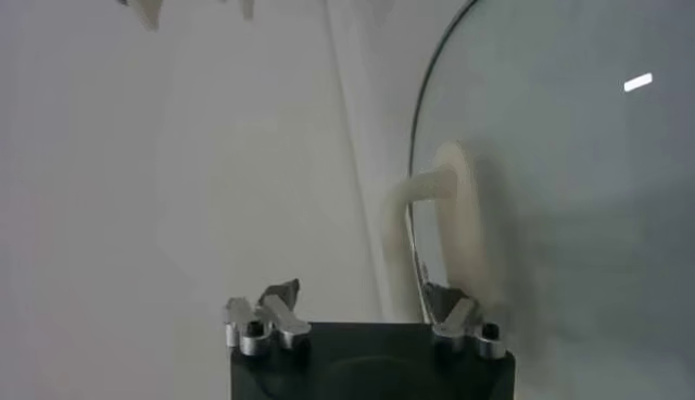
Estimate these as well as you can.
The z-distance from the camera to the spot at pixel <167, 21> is 0.562m.
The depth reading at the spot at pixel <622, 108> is 0.128m.
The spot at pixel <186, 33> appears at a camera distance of 0.563m.
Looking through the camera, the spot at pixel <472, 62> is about 0.213m away.
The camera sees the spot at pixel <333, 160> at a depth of 0.561m.
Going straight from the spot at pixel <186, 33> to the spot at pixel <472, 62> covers 0.517m.
